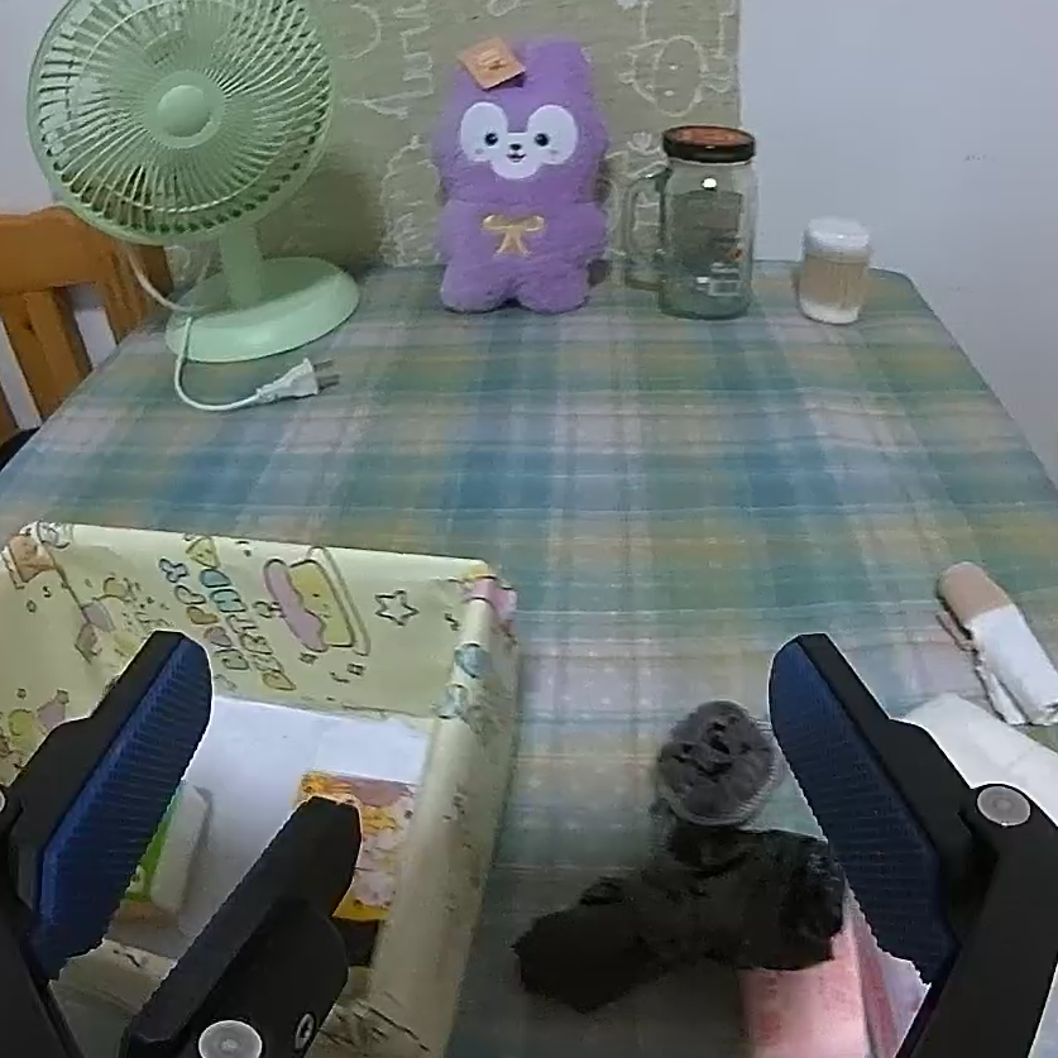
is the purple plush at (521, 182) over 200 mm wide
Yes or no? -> No.
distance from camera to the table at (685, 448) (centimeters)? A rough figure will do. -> 45 cm.
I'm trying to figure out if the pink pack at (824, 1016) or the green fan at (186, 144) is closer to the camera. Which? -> The pink pack.
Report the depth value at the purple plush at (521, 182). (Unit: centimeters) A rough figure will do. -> 56 cm.
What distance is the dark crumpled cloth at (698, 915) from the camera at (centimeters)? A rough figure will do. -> 19 cm.
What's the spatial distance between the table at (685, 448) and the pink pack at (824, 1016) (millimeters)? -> 325 mm.
